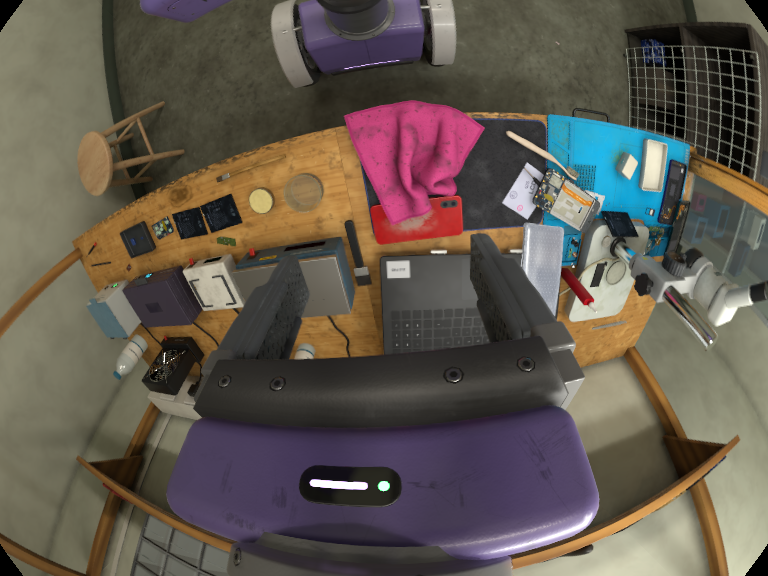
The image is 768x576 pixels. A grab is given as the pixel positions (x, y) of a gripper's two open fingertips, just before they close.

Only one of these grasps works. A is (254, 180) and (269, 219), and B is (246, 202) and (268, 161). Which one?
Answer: A

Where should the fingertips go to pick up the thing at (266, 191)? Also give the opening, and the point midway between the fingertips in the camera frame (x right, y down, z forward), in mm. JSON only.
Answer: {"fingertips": [[251, 185], [273, 215]], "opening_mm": 69, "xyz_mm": [-216, -156, 446]}

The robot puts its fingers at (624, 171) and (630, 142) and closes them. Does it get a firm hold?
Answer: No

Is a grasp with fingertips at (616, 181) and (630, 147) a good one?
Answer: Yes

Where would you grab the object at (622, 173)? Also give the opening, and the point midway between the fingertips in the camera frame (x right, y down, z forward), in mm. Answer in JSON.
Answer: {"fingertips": [[615, 183], [630, 145]], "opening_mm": 88, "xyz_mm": [464, -239, 359]}

